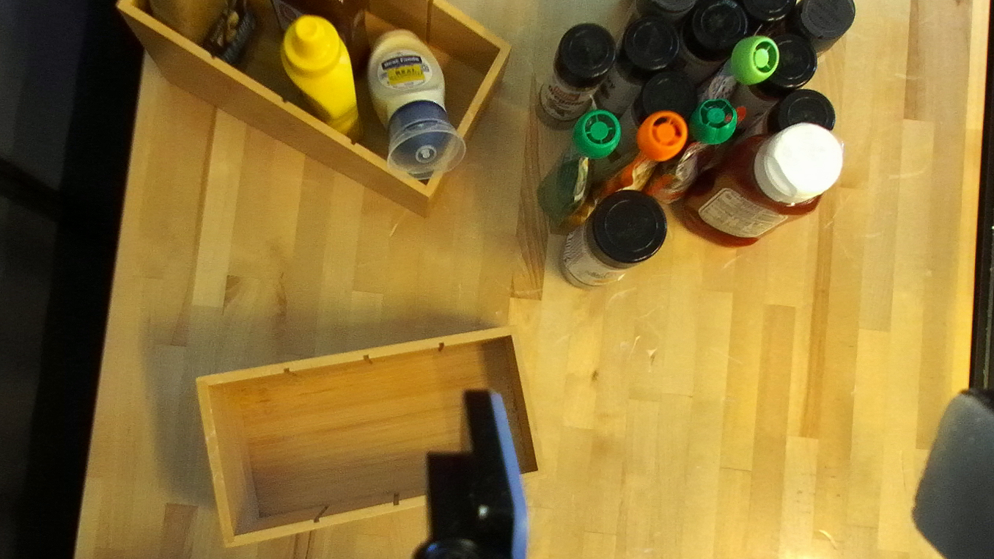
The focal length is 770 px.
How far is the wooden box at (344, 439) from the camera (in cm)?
63.5
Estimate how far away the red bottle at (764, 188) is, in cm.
58.8
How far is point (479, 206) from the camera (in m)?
0.692
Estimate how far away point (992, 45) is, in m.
0.701
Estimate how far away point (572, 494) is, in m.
0.673
